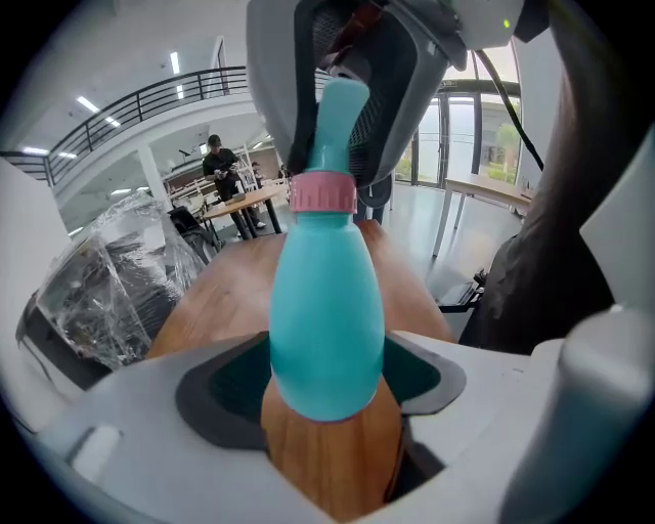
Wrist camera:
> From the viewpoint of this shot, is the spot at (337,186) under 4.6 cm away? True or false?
False.
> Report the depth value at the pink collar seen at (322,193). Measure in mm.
Around 73 mm.
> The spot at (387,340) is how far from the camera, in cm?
Around 9.4 cm.
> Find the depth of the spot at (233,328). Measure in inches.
Around 9.6 in.
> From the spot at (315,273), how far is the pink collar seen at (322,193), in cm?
Around 4.0 cm.
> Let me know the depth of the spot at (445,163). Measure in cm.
Around 276.4 cm.
